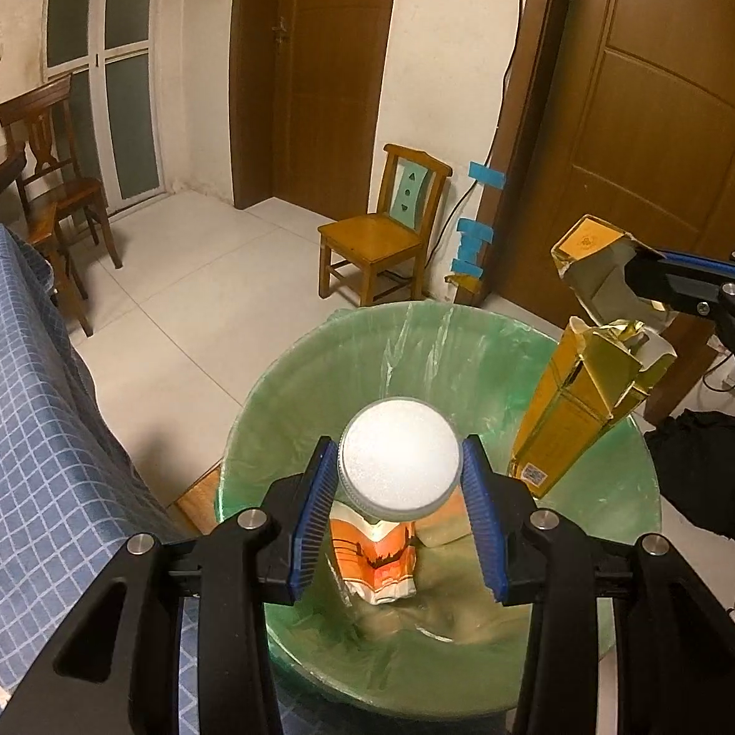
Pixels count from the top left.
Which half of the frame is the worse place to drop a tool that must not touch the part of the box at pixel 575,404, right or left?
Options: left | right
right
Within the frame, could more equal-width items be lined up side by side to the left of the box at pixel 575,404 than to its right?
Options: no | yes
yes
